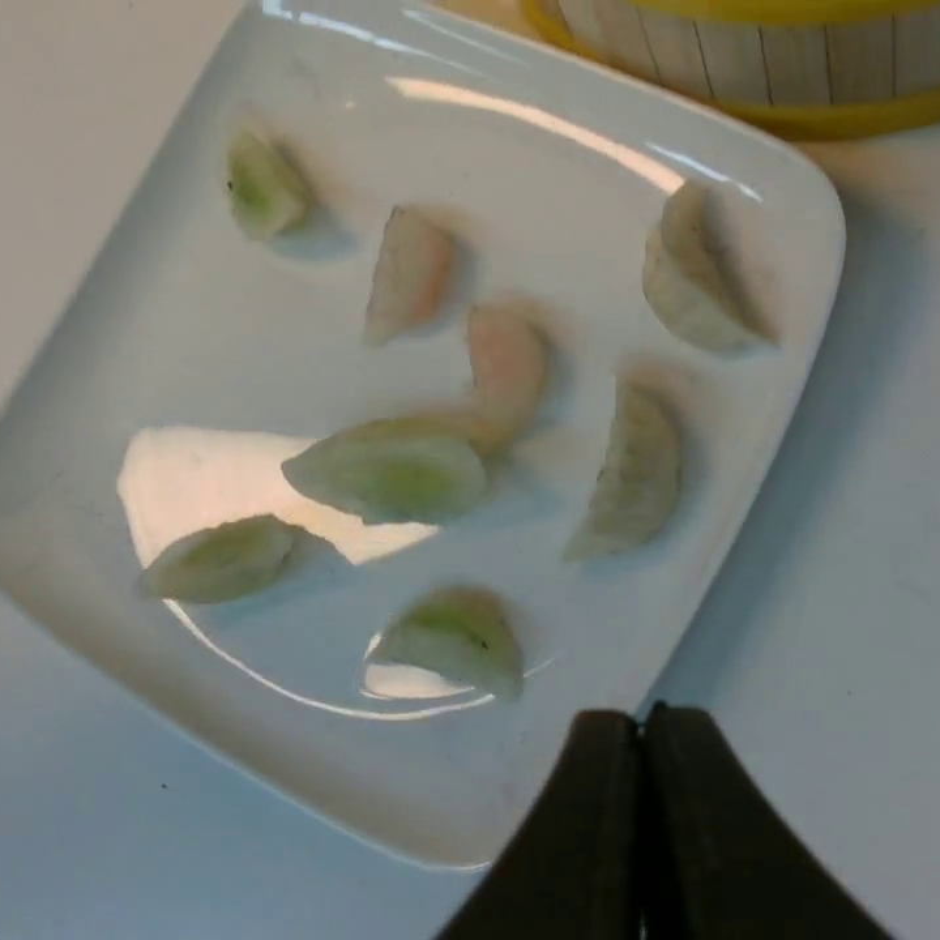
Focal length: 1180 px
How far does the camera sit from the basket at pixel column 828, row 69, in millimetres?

About 334 millimetres.

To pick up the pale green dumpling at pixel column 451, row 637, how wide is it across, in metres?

About 0.04 metres, judging by the image.

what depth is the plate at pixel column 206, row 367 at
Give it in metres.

0.40 metres.

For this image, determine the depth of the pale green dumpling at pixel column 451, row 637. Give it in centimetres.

I'd estimate 34 centimetres.

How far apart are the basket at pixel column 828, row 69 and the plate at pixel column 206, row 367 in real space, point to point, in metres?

Roughly 0.22 metres in a straight line.

